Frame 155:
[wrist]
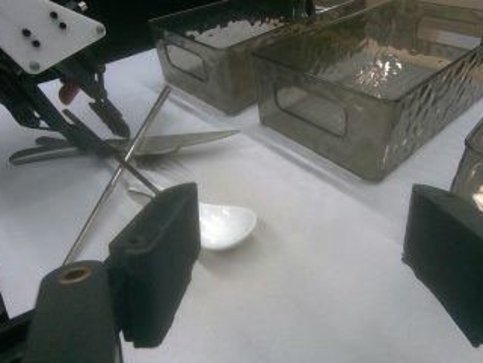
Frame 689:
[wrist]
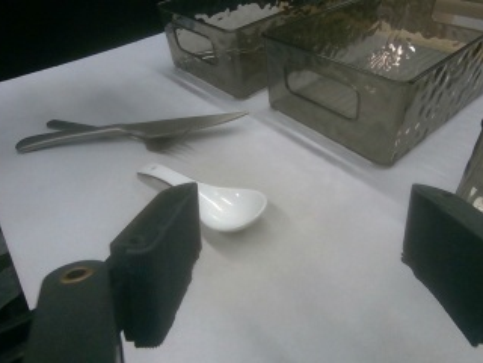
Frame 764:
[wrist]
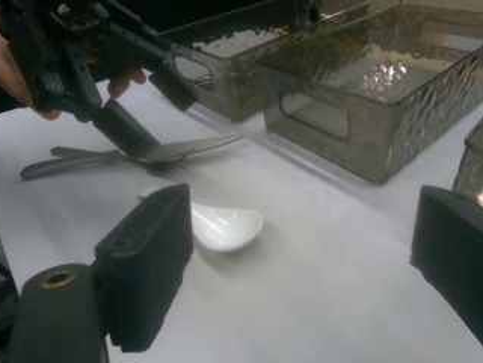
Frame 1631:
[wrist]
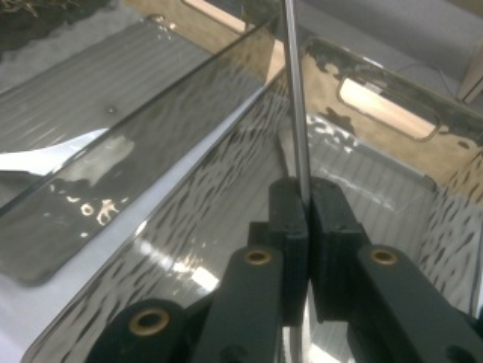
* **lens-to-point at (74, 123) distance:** 0.27 metres
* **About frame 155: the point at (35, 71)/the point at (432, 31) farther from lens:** the point at (432, 31)
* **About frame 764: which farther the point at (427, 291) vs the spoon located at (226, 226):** the spoon located at (226, 226)
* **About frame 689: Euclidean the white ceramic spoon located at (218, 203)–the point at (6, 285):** 0.23 metres
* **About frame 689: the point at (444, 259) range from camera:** 0.08 metres
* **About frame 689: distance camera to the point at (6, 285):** 0.33 metres
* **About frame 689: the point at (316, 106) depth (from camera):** 0.29 metres
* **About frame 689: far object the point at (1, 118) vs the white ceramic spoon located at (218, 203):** the point at (1, 118)
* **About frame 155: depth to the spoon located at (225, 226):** 0.24 metres
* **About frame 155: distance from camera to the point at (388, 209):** 0.24 metres
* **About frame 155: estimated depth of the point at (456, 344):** 0.17 metres
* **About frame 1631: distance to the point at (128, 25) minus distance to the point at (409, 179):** 0.07 metres
